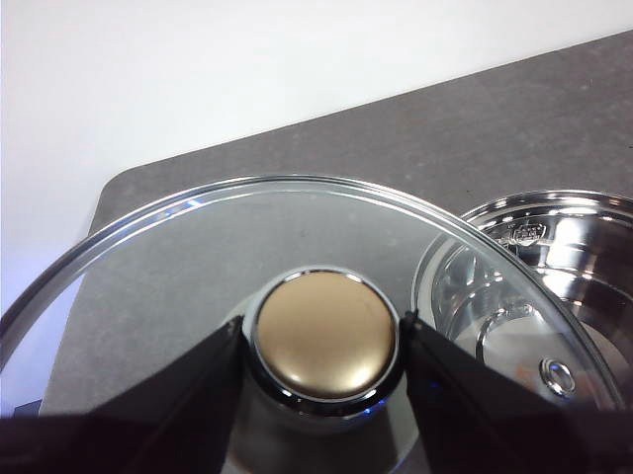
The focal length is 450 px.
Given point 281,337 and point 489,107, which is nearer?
point 281,337

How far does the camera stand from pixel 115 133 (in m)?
0.794

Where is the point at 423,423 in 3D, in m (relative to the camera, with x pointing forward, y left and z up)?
(0.113, -0.025, -0.047)

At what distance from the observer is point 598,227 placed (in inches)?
15.61

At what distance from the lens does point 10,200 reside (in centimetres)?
84.8

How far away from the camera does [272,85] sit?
2.575 ft

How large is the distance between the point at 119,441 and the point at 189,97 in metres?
0.783

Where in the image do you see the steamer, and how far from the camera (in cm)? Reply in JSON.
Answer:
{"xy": [591, 272], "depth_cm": 41.7}

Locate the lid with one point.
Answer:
[198, 258]

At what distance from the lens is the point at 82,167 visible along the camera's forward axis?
0.830 meters

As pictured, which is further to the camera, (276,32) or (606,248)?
(276,32)

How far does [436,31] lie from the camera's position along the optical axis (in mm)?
768

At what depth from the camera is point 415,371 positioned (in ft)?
0.383

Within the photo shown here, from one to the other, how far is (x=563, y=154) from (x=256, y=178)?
57.5cm

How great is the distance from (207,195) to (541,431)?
0.169m

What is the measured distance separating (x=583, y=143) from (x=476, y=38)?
280mm

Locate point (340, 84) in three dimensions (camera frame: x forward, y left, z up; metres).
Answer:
(0.807, -0.030, 0.276)

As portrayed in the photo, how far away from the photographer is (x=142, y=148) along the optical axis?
826 mm

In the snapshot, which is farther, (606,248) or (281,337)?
(606,248)
